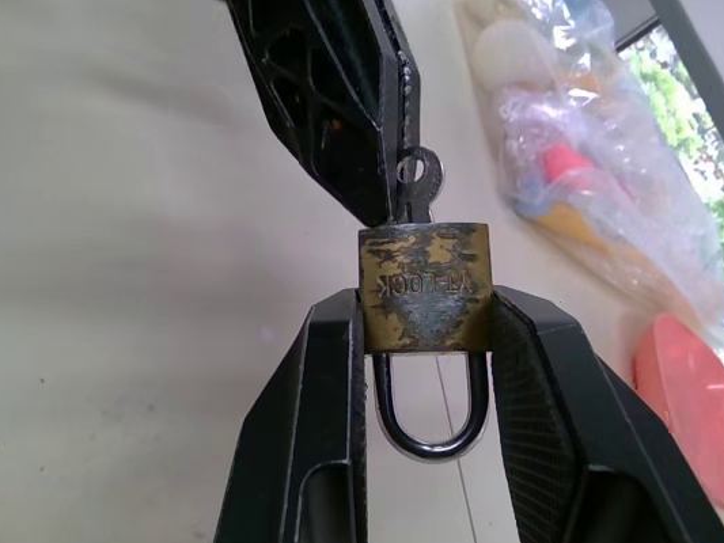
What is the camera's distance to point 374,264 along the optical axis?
101 millimetres

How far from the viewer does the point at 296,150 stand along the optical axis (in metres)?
0.118

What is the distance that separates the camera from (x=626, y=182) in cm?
44.7

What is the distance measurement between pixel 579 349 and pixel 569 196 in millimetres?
341

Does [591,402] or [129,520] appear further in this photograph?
[129,520]

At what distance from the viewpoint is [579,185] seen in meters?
0.388

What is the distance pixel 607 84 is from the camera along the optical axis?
18.49 inches

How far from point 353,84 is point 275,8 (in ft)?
0.072

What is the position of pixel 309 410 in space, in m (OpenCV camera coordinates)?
(-0.006, 0.017, 0.065)

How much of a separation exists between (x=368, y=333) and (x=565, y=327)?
3.4 centimetres

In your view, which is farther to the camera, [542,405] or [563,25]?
[563,25]

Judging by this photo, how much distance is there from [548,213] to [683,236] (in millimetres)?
133

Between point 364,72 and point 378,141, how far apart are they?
0.52 inches

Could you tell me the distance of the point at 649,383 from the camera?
0.398 m

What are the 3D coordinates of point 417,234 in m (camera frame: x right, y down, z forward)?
(0.010, -0.007, 0.101)

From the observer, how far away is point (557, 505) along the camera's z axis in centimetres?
6.2

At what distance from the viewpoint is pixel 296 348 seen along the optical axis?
7.5 centimetres

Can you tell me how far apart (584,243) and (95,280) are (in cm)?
34.4

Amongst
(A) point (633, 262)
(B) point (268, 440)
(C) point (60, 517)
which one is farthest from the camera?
(A) point (633, 262)

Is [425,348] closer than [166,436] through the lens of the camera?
Yes

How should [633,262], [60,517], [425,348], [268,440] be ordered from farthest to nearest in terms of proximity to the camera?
[633,262] → [60,517] → [425,348] → [268,440]

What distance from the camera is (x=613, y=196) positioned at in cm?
39.7

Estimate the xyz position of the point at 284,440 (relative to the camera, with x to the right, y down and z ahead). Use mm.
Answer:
(-9, 20, 61)
